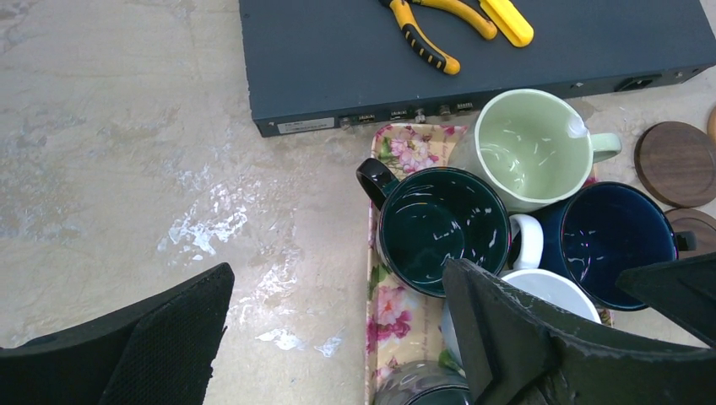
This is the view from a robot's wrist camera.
Determine whether a 9.7 inches forward translation of the gripper moves the fingertips beyond the point level with the dark teal cup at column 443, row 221. Answer in JSON. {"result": true}
Is the straight-line distance from the robot's fingertips to the ringed reddish-brown coaster at column 675, row 151 at most 40 inches? Answer in JSON. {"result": true}
To line up with the gripper, should the tray at column 411, row 147 travel right or left across the picture? Answer in JSON. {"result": "left"}
Is the claw left of the dark teal cup? Answer in JSON. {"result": true}
do the fingertips undershoot the tray at column 411, row 147 when the gripper goes 3 inches forward? Answer in JSON. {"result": true}
